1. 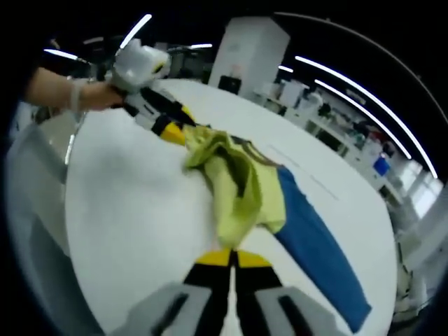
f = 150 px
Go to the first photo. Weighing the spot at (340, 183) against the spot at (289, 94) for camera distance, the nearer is the spot at (340, 183).
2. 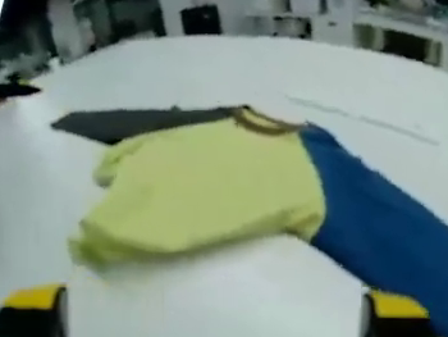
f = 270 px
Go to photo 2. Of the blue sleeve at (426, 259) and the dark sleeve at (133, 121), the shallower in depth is the blue sleeve.
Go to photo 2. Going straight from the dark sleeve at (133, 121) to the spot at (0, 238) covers 327 mm.
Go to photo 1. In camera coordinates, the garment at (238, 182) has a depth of 220 mm.
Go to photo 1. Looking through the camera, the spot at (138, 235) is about 159 mm away.
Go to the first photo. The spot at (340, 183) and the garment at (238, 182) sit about 489 mm from each other.
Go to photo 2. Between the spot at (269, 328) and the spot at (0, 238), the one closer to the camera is the spot at (269, 328).
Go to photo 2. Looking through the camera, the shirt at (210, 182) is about 305 mm away.
